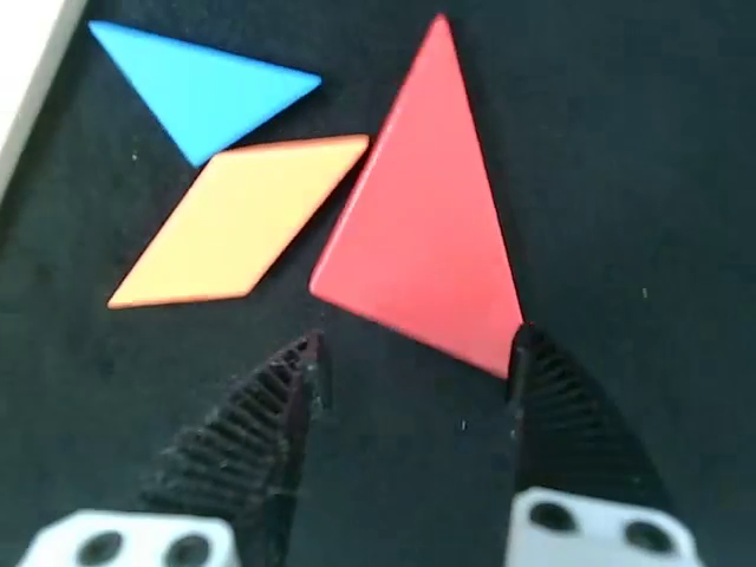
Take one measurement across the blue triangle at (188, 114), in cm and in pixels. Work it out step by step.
Physical size ≈ 2.3 cm
Edge pixels: (179, 150), (206, 48)
Size in pixels = √((206 - 179)² + (150 - 48)²) = 106 px
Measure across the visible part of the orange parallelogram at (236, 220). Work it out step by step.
Physical size ≈ 2.7 cm
Edge pixels: (192, 184), (279, 255)
Size in pixels = √((279 - 192)² + (255 - 184)²) = 112 px
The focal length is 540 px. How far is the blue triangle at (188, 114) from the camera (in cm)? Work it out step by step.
Distance = focal length · physical size / size in pixels = 540 · 2.3 / 106 = 11.7 cm
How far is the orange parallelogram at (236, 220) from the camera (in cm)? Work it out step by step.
Distance = focal length · physical size / size in pixels = 540 · 2.7 / 112 = 13.0 cm
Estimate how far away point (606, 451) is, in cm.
9.1
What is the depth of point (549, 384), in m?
0.11
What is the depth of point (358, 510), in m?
0.18
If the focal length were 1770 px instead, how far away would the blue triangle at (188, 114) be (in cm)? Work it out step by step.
Distance = focal length · physical size / size in pixels = 1770 · 2.3 / 106 = 38.4 cm
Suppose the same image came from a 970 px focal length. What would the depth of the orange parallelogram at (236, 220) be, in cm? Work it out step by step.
Distance = focal length · physical size / size in pixels = 970 · 2.7 / 112 = 23.4 cm
